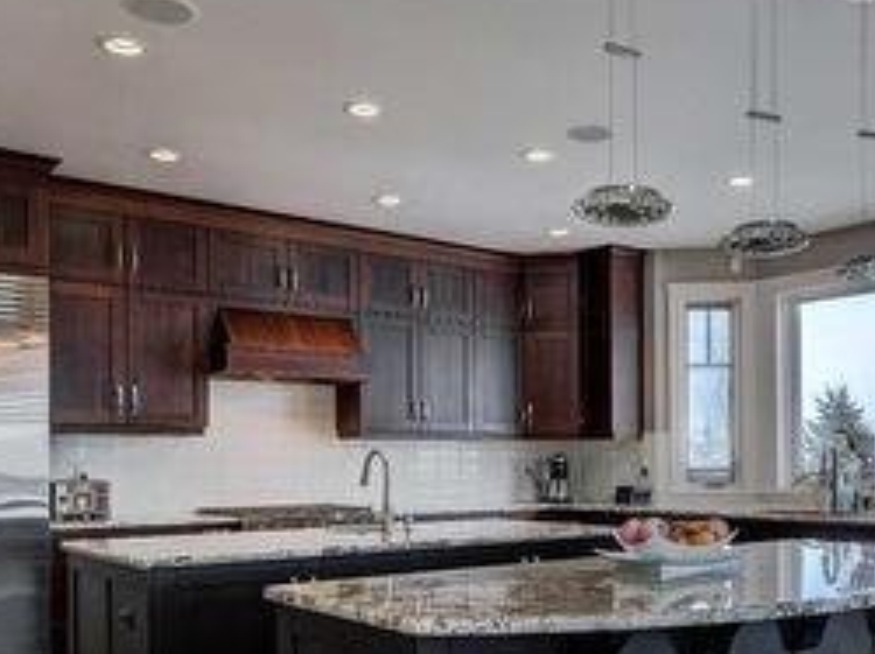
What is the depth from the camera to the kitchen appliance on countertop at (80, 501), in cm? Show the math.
Edge pixels: (48, 498), (112, 498)
True span parallel to the image plane ~ 34.1 cm
Span in pixels = 112 - 48 = 64 px
Focal length ~ 1010 px
Distance from the camera = focal length * true span / span in pixels = 1010 * 34.1 / 64 = 538.1 cm
